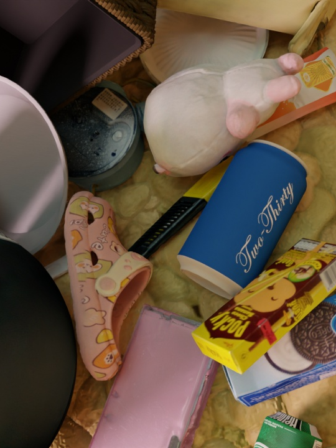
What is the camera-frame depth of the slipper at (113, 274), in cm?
56.1
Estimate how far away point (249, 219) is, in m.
0.52
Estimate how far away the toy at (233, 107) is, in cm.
58.3
